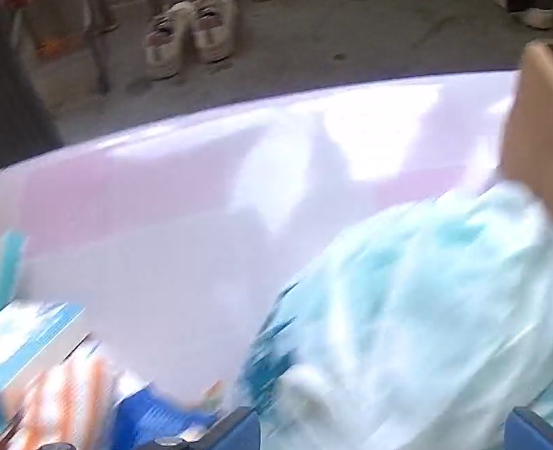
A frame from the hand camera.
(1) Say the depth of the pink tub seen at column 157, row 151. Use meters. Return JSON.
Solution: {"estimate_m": 0.437}
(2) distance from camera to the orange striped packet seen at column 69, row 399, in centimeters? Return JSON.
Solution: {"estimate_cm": 24.7}
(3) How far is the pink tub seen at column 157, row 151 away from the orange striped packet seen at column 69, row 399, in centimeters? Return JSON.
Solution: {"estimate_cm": 24.3}
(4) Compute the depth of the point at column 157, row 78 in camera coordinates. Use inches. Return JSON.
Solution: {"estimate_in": 46.7}
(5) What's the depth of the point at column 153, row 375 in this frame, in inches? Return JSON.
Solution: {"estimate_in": 12.8}
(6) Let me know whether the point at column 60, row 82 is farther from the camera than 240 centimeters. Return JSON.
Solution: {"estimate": false}
